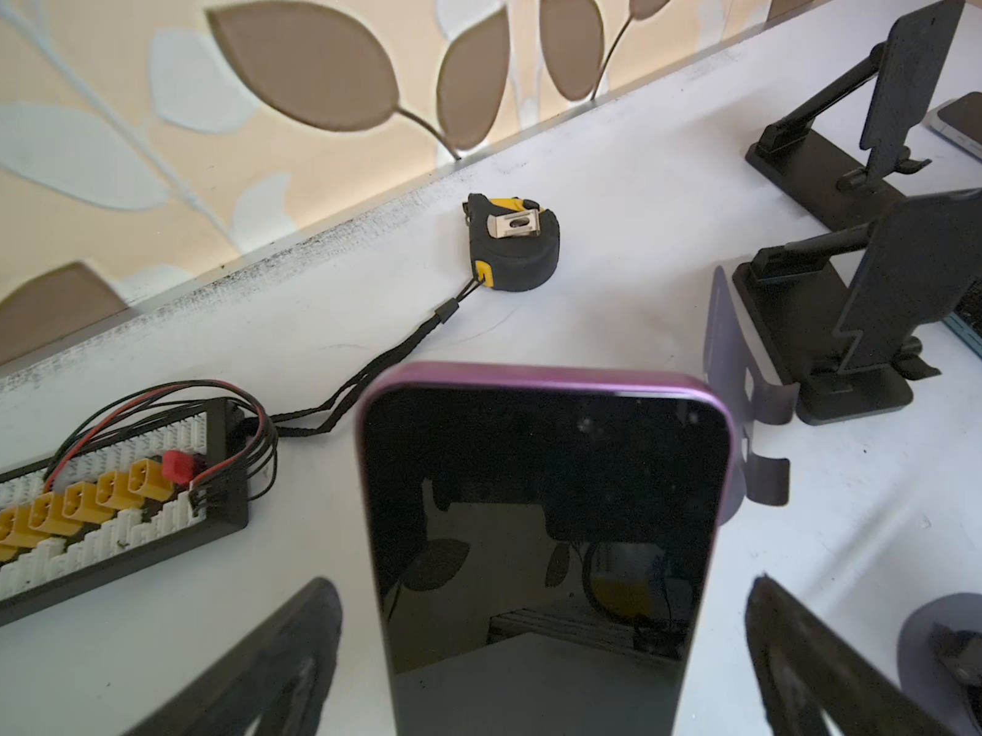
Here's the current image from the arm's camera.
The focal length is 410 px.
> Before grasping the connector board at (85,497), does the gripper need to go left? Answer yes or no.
Yes
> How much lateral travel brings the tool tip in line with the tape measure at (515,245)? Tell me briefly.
Looks like 1.6 cm left.
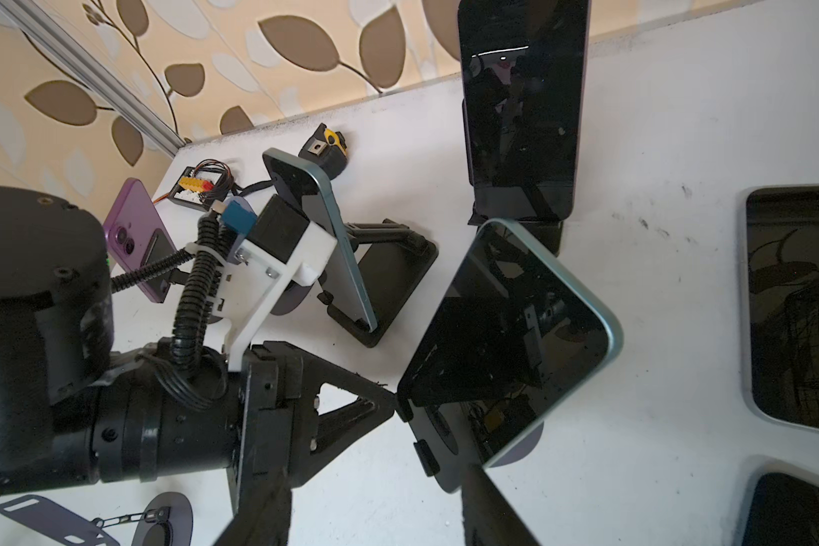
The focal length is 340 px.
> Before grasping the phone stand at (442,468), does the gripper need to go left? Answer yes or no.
No
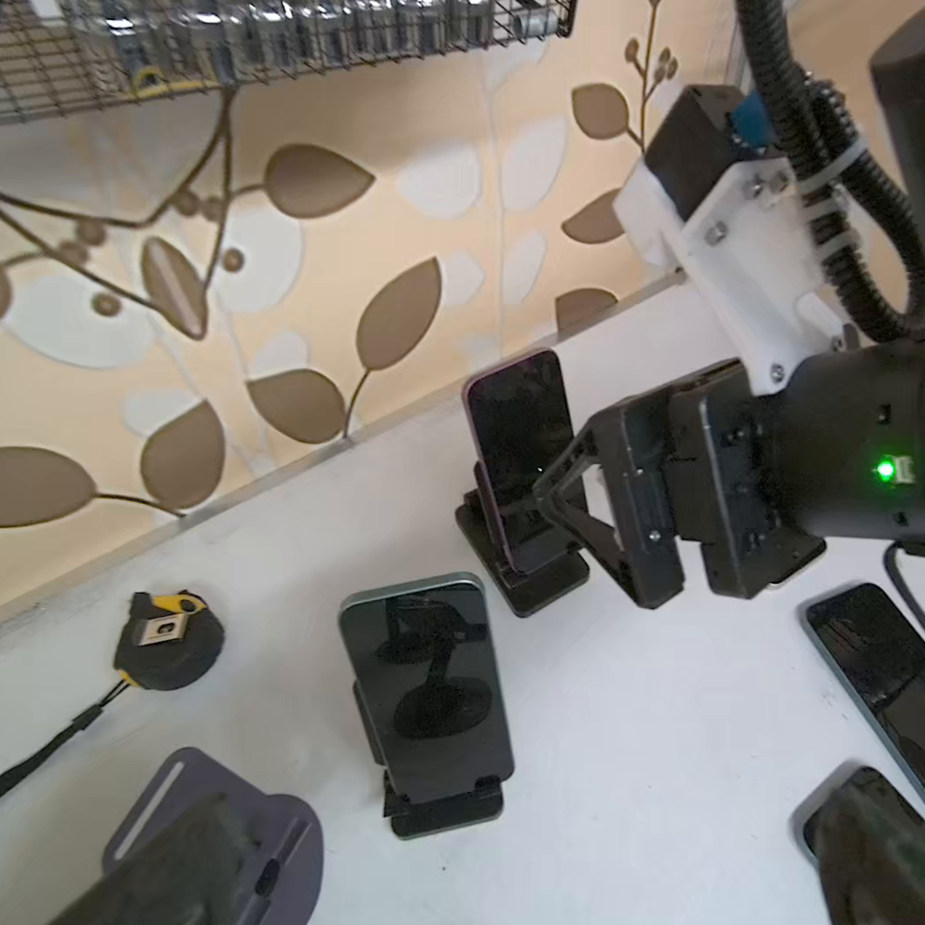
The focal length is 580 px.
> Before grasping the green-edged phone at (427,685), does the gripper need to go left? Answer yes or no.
Yes
